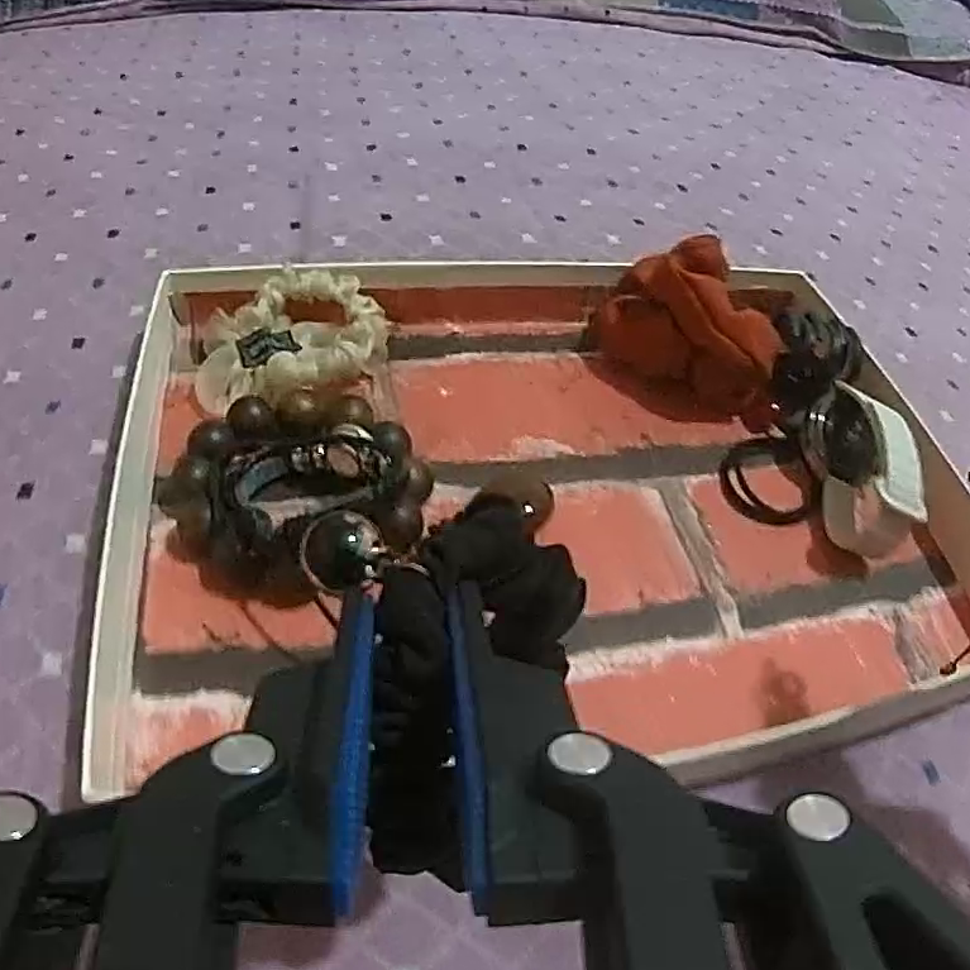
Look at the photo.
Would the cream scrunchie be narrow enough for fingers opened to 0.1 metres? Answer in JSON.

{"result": true}

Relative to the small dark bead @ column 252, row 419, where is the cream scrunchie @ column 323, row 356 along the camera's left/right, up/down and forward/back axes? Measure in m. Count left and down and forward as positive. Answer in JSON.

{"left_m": -0.026, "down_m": -0.025, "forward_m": 0.013}

